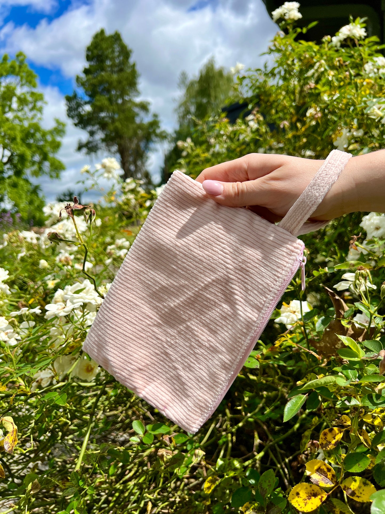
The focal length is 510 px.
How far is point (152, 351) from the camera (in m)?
0.492
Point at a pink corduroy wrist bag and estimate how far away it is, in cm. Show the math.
Position in the image: (198, 294)
Edges: (130, 388), (333, 150)
Size in pixels = √((333 − 130)² + (388 − 150)²) = 313 px
Physical size ≈ 29.6 cm
Distance = focal length × physical size ÷ size in pixels = 510 × 29.6 ÷ 313 = 48.2 cm
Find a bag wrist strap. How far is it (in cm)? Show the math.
Position in the image: (314, 195)
Edges: (290, 232), (342, 152)
Size in pixels = √((342 − 290)² + (232 − 152)²) = 95 px
Physical size ≈ 8.6 cm
Distance = focal length × physical size ÷ size in pixels = 510 × 8.6 ÷ 95 = 46.2 cm
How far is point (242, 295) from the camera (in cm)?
45.8
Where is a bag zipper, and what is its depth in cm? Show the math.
Position in the image: (263, 323)
Edges: (200, 425), (303, 244)
Size in pixels = √((303 − 200)² + (425 − 244)²) = 208 px
Physical size ≈ 18.7 cm
Distance = focal length × physical size ÷ size in pixels = 510 × 18.7 ÷ 208 = 45.9 cm
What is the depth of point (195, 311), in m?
0.476
